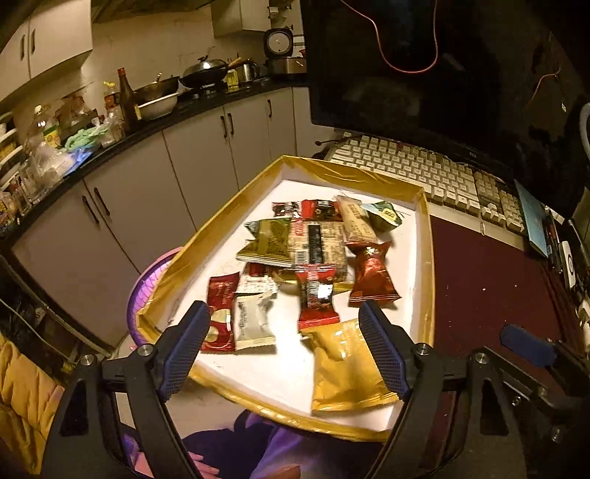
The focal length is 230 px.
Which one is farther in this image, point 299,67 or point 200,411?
point 299,67

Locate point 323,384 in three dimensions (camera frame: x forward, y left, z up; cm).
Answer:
(13.7, -2.7, -10.0)

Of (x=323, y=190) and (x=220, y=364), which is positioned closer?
(x=220, y=364)

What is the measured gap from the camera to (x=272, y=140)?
4.778 ft

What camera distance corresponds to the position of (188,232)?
1099 mm

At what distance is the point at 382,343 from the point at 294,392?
10.3 centimetres

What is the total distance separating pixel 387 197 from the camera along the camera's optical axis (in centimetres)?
31.6

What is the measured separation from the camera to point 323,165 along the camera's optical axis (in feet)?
1.091

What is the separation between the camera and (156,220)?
2.923ft

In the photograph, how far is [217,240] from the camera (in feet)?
0.812

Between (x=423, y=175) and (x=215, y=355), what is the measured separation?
0.403 m

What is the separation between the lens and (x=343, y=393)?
129 mm

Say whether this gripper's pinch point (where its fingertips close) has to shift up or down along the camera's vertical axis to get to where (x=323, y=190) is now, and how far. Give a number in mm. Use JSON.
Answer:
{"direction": "up", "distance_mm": 116}

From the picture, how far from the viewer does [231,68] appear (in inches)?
43.74

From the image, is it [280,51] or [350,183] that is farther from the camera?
[280,51]

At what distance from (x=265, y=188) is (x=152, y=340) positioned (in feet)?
0.807

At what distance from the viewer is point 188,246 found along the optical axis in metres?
0.207

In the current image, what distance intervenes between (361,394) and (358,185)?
0.930 ft

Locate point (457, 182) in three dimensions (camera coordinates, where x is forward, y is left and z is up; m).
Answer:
(0.315, -0.311, 0.111)

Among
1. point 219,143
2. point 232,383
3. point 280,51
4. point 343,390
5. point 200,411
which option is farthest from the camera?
point 280,51

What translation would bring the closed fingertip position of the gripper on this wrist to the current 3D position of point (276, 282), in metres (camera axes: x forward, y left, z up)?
(0.084, 0.009, -0.003)

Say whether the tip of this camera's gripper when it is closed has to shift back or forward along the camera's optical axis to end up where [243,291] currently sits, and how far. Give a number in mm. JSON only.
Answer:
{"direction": "forward", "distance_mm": 78}

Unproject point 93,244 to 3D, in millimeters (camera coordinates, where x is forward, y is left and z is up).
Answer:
(637, 729, -5)

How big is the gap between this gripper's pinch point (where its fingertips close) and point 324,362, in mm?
58

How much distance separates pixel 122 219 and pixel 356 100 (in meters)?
0.887

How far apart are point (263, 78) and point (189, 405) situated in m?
2.280

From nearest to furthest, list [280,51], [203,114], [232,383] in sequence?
[232,383]
[203,114]
[280,51]
